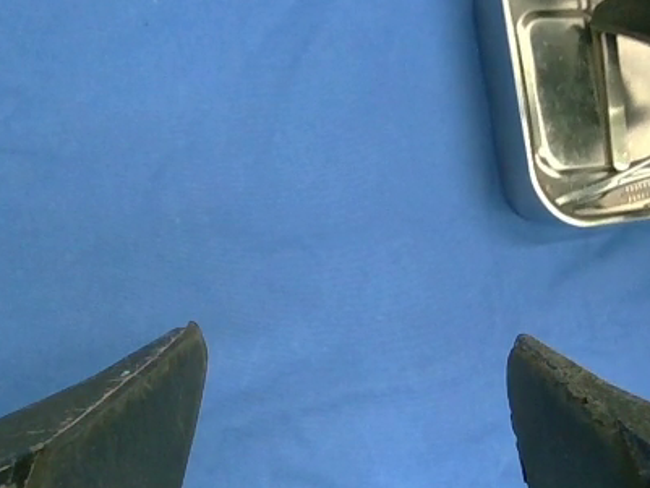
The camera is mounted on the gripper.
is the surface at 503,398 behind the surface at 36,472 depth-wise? yes
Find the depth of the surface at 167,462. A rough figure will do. 125 mm
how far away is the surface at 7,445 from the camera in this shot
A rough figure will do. 82 mm
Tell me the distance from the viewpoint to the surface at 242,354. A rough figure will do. 300 mm
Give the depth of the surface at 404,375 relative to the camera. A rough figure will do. 313 mm
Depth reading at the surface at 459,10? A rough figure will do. 344 mm
